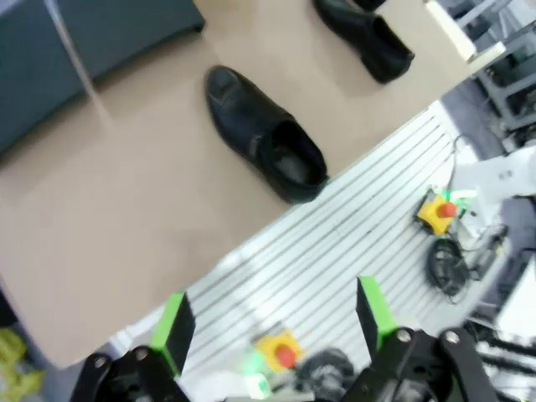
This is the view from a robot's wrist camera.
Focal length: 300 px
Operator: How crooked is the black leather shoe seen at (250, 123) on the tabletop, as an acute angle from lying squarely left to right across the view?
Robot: about 53°
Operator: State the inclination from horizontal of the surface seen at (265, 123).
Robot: about 41°
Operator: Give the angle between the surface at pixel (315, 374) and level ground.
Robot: about 14°
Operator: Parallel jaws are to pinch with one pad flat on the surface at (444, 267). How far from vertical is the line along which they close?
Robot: about 14°
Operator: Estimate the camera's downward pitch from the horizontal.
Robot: about 74°
